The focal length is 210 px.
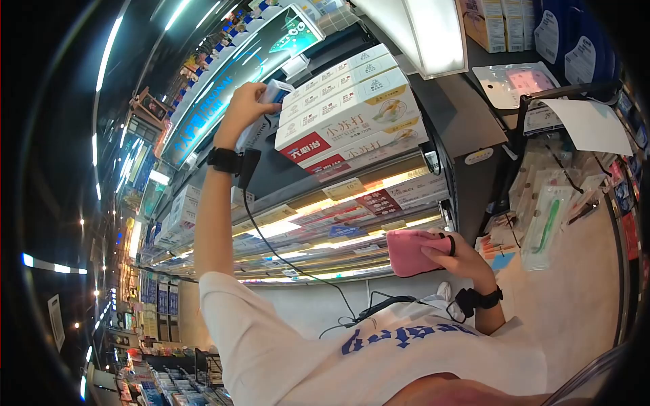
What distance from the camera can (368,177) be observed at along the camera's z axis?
1.082ft

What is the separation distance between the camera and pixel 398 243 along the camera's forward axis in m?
0.346

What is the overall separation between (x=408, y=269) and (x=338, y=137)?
26.7 cm

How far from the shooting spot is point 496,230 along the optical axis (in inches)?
19.03

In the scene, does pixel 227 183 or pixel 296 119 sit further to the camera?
pixel 227 183

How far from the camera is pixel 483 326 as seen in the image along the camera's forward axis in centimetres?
30.5

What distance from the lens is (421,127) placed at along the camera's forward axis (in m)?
0.246

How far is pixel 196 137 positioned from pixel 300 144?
0.736 m

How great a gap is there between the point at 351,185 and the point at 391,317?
0.313 m

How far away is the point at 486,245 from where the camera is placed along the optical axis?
0.618m

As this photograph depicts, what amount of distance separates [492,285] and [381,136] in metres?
0.332

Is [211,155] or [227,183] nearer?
[211,155]

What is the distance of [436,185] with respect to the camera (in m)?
0.405

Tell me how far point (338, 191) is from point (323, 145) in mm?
105

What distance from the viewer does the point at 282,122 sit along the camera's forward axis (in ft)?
0.921

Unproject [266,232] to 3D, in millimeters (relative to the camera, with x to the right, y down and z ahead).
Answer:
(-228, 77, 618)

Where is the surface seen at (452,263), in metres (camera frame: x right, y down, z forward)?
(0.187, 0.092, 0.301)

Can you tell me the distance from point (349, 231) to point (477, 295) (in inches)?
14.42

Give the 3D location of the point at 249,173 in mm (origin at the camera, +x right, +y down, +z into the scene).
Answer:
(-156, -59, 332)

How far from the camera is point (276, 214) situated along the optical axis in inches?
16.56
